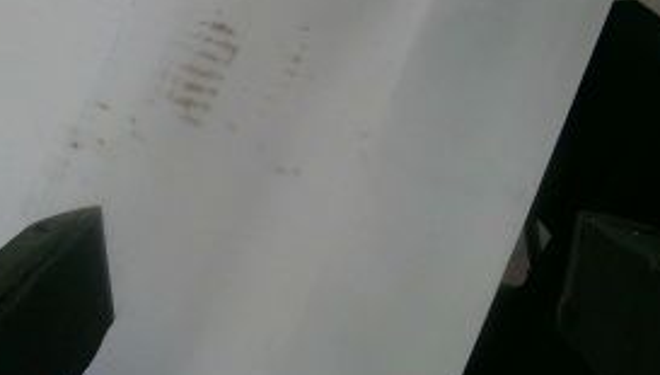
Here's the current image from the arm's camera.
Which is nearer to us in this shot, the point at <649, 59> or the point at <397, 199>?
the point at <397, 199>

From where this photo was taken, how far away is the point at <470, 247>? A rough figure will do.
0.36 m

Depth estimate for the point at <216, 233>, please. A rough figure will do.
0.34 m

What's the range from the camera to the point at <349, 163>? A rough figure will do.
0.35 m

Tell me how far into the scene the point at <472, 301> sits, measured from the camera. A rough figure will do.
0.36 m

The point at <170, 180> — depth? A rough figure will do.
0.34 m

